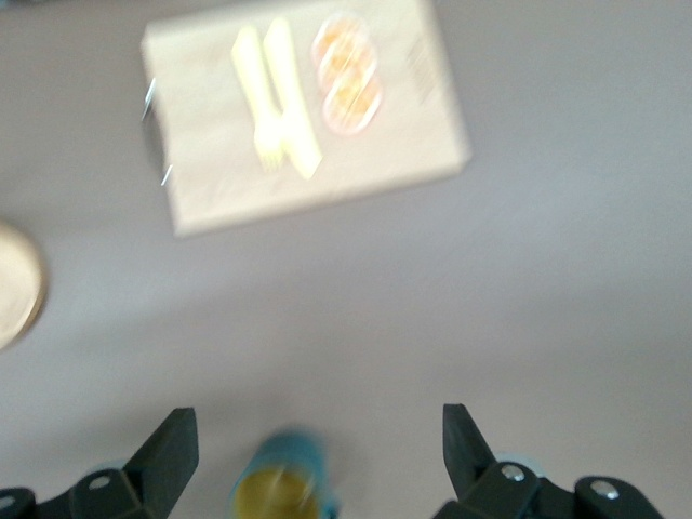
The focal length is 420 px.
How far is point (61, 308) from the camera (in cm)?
47.5
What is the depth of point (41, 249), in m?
0.48
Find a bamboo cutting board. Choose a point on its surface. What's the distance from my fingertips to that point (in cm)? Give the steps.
Where the fingertips would meet: at (321, 413), depth: about 16.4 cm
Bamboo cutting board: at (414, 143), depth: about 48.2 cm
Forward = object depth - fingertip depth = 48.2 - 16.4 = 31.8 cm
Right of the fingertips: about 8.7 cm
Down from the fingertips: about -19.6 cm
Total distance = sqrt(forward^2 + right^2 + down^2) = sqrt(31.8^2 + 8.7^2 + (-19.6)^2) = 38.4 cm
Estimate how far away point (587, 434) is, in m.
0.46
